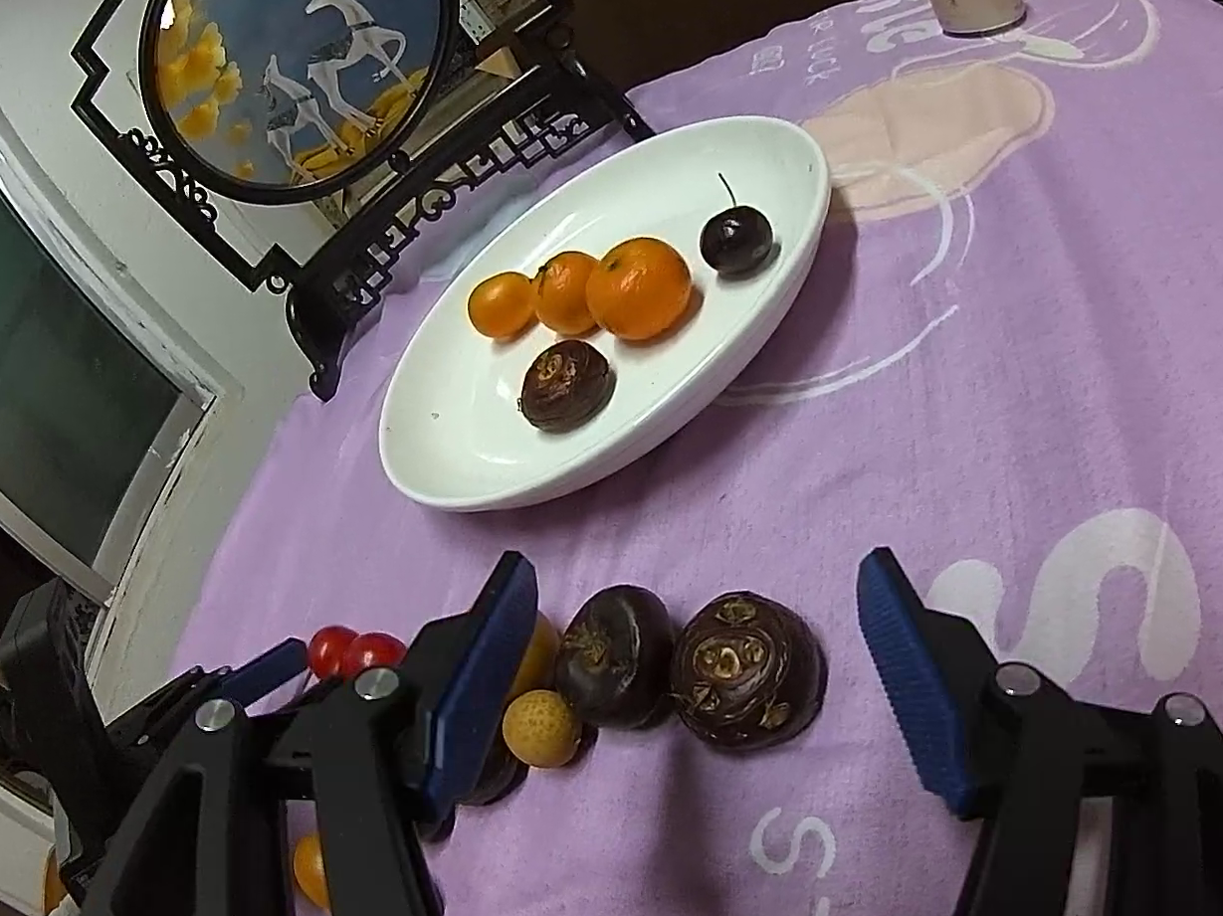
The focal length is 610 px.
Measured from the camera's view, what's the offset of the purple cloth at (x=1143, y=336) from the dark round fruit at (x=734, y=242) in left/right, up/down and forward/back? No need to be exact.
Right 0.12 meters, then down 0.05 meters, then back 0.09 meters
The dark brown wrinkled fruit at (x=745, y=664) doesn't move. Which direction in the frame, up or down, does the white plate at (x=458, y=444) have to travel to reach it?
Down
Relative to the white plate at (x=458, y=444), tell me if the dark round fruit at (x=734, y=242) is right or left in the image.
Right
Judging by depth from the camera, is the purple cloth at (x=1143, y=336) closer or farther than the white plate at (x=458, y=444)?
Closer
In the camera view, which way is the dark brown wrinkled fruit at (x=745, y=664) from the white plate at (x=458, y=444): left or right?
Right
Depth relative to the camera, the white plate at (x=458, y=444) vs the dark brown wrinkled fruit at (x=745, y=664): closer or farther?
Farther
